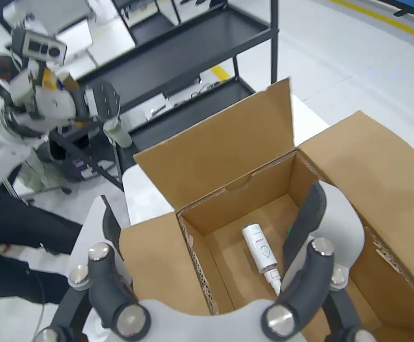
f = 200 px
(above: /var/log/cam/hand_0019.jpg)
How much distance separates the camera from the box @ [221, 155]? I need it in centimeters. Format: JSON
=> {"result_cm": 30}
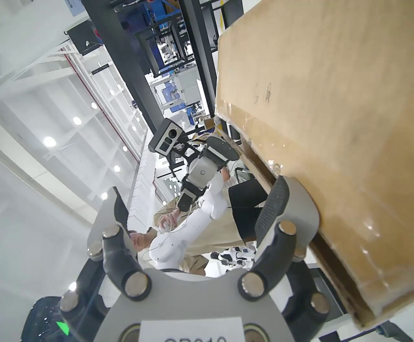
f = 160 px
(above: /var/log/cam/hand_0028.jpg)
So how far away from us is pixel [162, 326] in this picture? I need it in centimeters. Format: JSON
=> {"result_cm": 5}
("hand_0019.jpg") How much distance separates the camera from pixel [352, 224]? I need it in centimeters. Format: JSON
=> {"result_cm": 8}
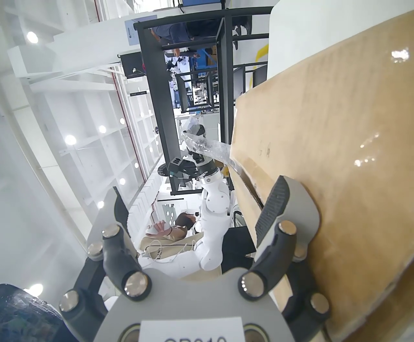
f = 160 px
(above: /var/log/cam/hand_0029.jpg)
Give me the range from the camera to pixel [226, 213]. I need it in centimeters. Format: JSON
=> {"result_cm": 51}
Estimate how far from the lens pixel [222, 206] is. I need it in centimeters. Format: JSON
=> {"result_cm": 49}
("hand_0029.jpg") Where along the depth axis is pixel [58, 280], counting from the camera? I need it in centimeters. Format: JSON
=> {"result_cm": 291}
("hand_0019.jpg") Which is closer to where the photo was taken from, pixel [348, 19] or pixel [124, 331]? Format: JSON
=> {"result": "pixel [124, 331]"}
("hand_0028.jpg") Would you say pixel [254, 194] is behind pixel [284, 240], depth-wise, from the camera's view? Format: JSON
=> {"result": true}
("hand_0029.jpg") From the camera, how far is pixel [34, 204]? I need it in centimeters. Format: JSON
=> {"result_cm": 269}
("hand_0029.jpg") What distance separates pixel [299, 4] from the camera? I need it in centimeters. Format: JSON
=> {"result_cm": 30}
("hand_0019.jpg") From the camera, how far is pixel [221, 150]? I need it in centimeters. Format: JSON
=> {"result_cm": 29}
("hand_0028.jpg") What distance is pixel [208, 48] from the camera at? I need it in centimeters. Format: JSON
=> {"result_cm": 56}
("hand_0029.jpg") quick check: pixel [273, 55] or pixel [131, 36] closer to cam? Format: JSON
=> {"result": "pixel [273, 55]"}
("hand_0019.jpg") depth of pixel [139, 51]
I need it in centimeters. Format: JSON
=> {"result_cm": 77}
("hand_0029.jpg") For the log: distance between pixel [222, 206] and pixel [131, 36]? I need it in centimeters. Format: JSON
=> {"result_cm": 356}
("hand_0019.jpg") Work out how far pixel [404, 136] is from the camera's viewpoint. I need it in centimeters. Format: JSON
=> {"result_cm": 108}
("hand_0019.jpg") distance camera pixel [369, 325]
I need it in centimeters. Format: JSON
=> {"result_cm": 30}
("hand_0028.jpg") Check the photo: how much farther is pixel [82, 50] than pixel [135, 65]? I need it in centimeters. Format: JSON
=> {"result_cm": 181}
